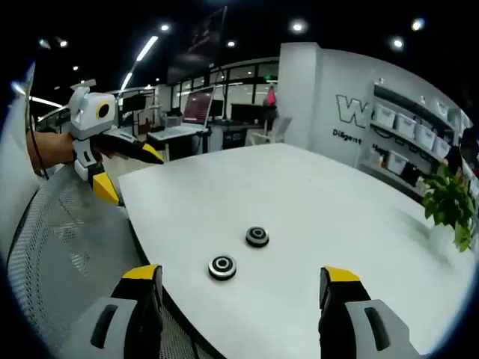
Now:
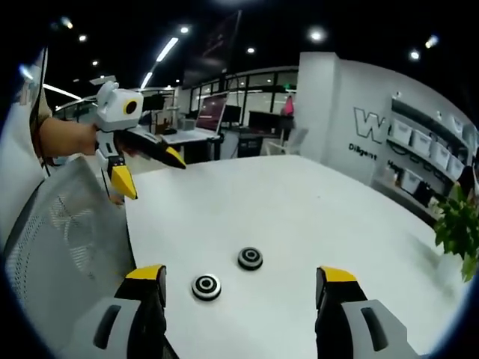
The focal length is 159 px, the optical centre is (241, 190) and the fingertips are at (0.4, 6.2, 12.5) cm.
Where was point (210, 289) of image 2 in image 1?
[226, 268]
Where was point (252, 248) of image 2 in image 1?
[258, 227]
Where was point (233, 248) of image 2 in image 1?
[239, 229]
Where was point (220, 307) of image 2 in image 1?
[236, 286]
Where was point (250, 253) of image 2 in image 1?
[257, 232]
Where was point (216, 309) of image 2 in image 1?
[233, 288]
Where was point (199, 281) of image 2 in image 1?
[215, 261]
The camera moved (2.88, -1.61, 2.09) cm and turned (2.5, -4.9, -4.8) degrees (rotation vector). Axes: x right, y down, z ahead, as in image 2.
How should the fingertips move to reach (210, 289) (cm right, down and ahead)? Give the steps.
Match in image 1: (226, 268)
Lens distortion: too large to triangulate
Depth ≈ 18.4 cm
Right of the camera ≈ -4.3 cm
Down from the camera ≈ 13.7 cm
From the fingertips = (right, down, depth) - fingertips = (-4.3, 13.7, 18.4) - (0.4, 6.2, 12.5) = (-4.7, 7.5, 5.9) cm
Would the fingertips close on that exact spot? no
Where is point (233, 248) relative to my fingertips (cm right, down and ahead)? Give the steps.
Match in image 1: (239, 229)
Lens distortion: small
Without the rotation = (239, 229) rotated by (-2.5, 4.9, 4.8) degrees = (249, 237)
Disparity in x = 249 - 233 = 16 px
Pixels from centre = 249 - 241 = 8 px
Depth = (focal length × move right - pixels from centre × move ahead) / disparity = (159 × 2.88 - 8 × 2.09) / 16 = (457.92 - 16.72) / 16 = 441.2 / 16 = 27.6 cm
Right of the camera ≈ -1.4 cm
Down from the camera ≈ 10.7 cm
From the fingertips = (right, down, depth) - fingertips = (-1.4, 10.7, 27.6) - (0.4, 6.2, 12.5) = (-1.8, 4.5, 15.1) cm
Would the fingertips close on that exact spot? no
